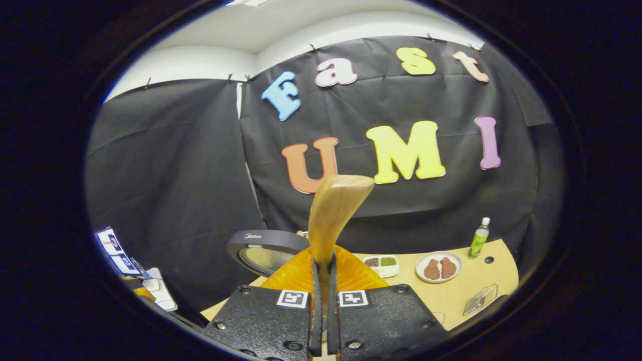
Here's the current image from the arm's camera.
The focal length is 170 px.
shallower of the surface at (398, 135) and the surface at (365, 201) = The surface at (398, 135).
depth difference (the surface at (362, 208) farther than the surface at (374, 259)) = 16.0 centimetres.
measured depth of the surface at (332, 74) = 70.2 centimetres.
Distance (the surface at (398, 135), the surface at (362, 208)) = 45.0 centimetres.
